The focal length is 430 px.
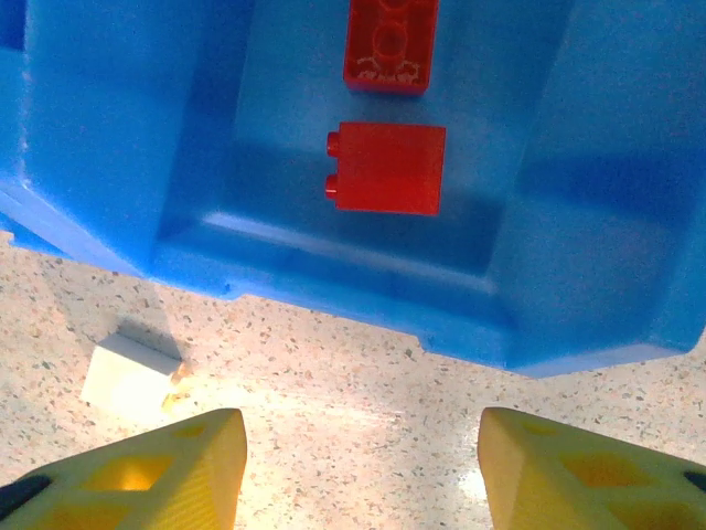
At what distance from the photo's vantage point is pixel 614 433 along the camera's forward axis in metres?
0.21

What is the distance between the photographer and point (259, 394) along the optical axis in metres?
0.22

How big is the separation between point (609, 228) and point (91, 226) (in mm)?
135

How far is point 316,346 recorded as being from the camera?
21.2cm

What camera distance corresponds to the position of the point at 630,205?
104mm

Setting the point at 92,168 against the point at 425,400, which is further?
the point at 425,400

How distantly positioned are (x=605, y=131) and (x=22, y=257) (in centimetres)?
25.6

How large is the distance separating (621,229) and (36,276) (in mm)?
251

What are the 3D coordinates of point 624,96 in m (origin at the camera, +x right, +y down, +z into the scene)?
(0.075, -0.048, 0.119)

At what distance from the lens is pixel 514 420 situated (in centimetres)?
8.1

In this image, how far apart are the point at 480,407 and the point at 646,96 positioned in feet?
0.51

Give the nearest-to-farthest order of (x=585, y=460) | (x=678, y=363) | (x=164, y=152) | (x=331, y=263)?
(x=585, y=460), (x=164, y=152), (x=331, y=263), (x=678, y=363)

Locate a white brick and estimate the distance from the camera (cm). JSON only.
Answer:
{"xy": [130, 378], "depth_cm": 20.6}

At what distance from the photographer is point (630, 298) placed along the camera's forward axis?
9.5cm

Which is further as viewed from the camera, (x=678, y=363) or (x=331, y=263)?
(x=678, y=363)

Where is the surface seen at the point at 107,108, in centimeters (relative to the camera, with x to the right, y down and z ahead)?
(-6.2, -4.0, 10.7)

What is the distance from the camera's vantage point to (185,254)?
149 millimetres

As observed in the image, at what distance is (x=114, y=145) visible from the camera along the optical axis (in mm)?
113
